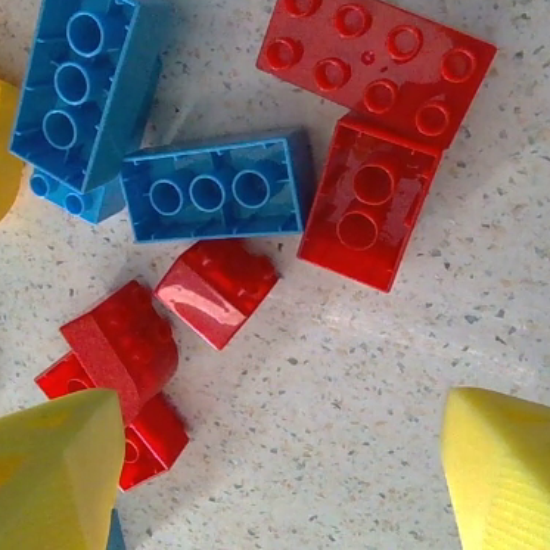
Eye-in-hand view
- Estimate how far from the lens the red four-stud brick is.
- 7.0 inches.
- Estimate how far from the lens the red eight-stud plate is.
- 6.5 inches.
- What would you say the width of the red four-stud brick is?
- 1.2 inches.
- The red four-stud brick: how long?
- 1.9 inches.
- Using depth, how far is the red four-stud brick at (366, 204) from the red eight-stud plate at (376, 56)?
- 1.7 inches.
